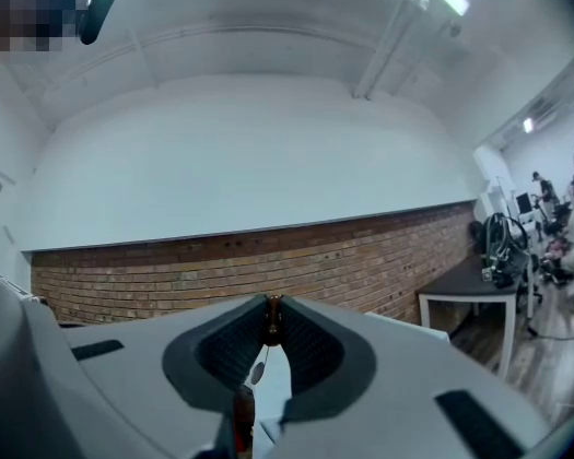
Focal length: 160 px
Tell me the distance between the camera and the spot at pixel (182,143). 95.4 cm
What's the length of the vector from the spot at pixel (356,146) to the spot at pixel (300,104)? 63.5 cm
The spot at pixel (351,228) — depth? 119.1 cm
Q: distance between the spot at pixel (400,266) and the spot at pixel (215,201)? 144.8 cm
